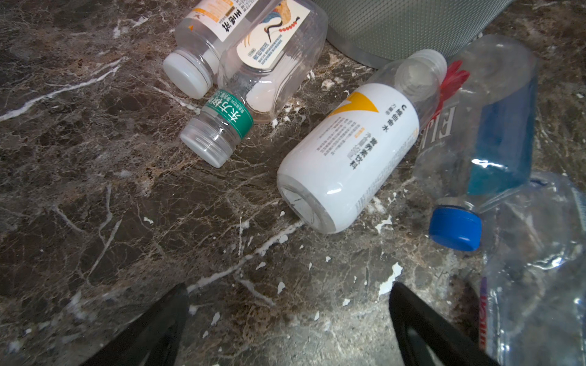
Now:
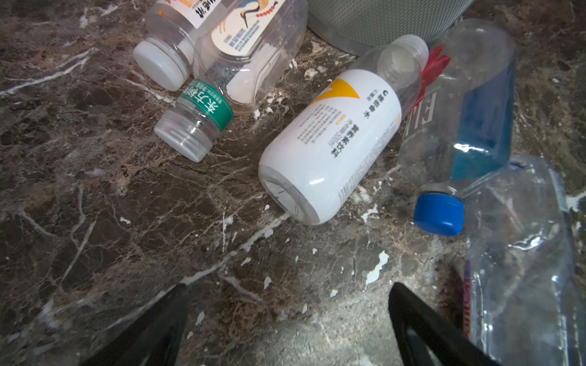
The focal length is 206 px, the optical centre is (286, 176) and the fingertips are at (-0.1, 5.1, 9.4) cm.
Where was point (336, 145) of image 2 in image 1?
[354, 158]
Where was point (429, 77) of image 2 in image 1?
[447, 91]
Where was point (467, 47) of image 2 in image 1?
[487, 62]
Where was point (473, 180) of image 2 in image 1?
[492, 195]
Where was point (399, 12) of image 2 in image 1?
[419, 27]
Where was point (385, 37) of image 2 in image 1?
[404, 51]
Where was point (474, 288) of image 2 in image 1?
[490, 306]
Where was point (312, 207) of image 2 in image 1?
[329, 216]
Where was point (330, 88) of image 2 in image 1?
[349, 101]
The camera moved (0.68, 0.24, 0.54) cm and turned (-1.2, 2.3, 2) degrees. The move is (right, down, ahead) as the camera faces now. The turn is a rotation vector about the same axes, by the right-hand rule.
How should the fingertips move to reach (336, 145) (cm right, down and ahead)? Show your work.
Same point in image 1: (354, 158)
Lens distortion: small
Without the rotation = (354, 158) rotated by (1.2, -2.3, -2) degrees = (344, 152)
Shift in x = 344 − 336 = 8 px, too small to triangulate
Estimated depth ≈ 12.8 cm
Right of the camera = (x − centre x) × depth ÷ focal length = (336 − 286) × 12.8 ÷ 206 = 3.1 cm
Down from the camera = (y − centre y) × depth ÷ focal length = (145 − 176) × 12.8 ÷ 206 = -1.9 cm
Offset = (right, down, depth) − fingertips = (3.1, -1.9, 12.8) − (-0.1, 5.1, 9.4) = (3.2, -7.0, 3.4) cm
Would the fingertips close on that exact spot? no
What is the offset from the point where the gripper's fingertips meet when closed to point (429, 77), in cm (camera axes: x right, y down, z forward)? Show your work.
Same point in image 1: (447, 91)
Lens distortion: small
Without the rotation = (447, 91) rotated by (1.2, -2.3, -2) degrees = (432, 83)
Shift in y = 83 − 77 = 6 px, too small to triangulate
Estimated depth ≈ 18.6 cm
Right of the camera ≈ 12.9 cm
Down from the camera ≈ -8.4 cm
Offset = (right, down, depth) − fingertips = (12.9, -8.4, 18.6) − (-0.1, 5.1, 9.4) = (13.0, -13.5, 9.2) cm
Would the fingertips close on that exact spot? no
